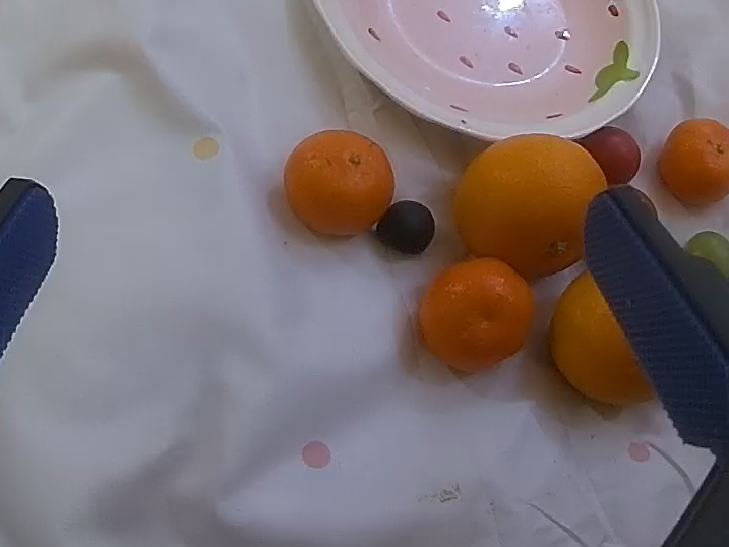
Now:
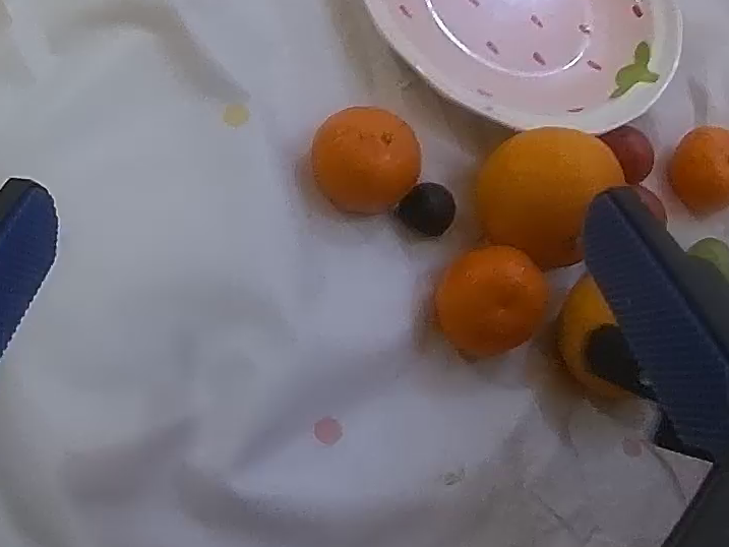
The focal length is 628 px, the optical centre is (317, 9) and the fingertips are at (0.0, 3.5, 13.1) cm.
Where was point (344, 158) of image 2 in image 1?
[313, 183]
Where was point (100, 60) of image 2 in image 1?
[73, 105]
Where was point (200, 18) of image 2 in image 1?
[168, 57]
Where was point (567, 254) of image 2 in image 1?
[552, 262]
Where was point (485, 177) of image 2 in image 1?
[463, 191]
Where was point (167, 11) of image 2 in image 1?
[135, 52]
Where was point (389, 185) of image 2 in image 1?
[362, 206]
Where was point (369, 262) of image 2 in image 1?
[350, 284]
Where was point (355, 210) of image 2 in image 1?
[332, 234]
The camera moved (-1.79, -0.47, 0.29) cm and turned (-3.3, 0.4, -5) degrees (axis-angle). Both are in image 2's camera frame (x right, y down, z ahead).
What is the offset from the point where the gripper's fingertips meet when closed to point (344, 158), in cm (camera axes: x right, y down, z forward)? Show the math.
In image 1: (313, 183)
Lens distortion: small
Corrected for the turn = (313, 183) rotated by (3.3, -0.4, 5) degrees = (295, 144)
Parallax in x = 295 − 344 = -49 px
Pixels from centre = 295 − 317 = -22 px
Depth = (focal length × move right − pixels from centre × move ahead) ÷ parallax = (628 × (-1.79) − (-22) × 0.29) ÷ (-49) = (-1124.12 − (-6.38)) ÷ (-49) = -1117.74 ÷ (-49) = 22.8 cm
Right of the camera = (x − centre x) × depth ÷ focal length = (344 − 317) × 22.8 ÷ 628 = 1.0 cm
Down from the camera = (y − centre y) × depth ÷ focal length = (158 − 9) × 22.8 ÷ 628 = 5.4 cm
From the fingertips = (right, down, depth) − fingertips = (1.0, 5.4, 22.8) − (0.0, 3.5, 13.1) = (1.0, 1.9, 9.7) cm
Would closing now pinch that exact spot? no
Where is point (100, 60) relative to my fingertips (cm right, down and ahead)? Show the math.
In image 1: (73, 105)
Lens distortion: too large to triangulate
Estimated depth ≈ 25.1 cm
Right of the camera ≈ -9.1 cm
Down from the camera ≈ 2.1 cm
From the fingertips = (right, down, depth) − fingertips = (-9.1, 2.1, 25.1) − (0.0, 3.5, 13.1) = (-9.1, -1.4, 12.0) cm
Would closing now pinch that exact spot? no
